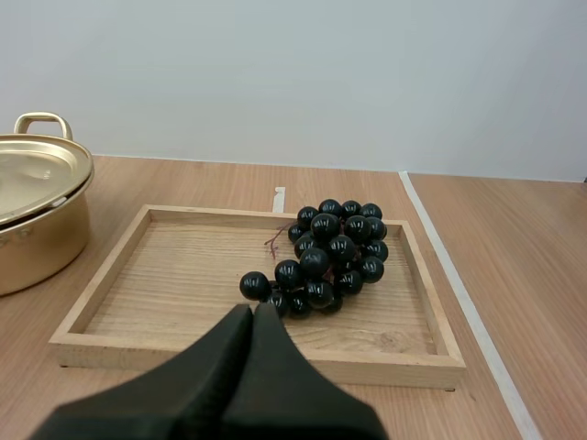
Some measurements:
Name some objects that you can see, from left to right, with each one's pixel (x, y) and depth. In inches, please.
gold pot: [44, 181], 11.3 in
wooden tray: [174, 272], 11.7 in
black grape bunch: [338, 248], 10.0 in

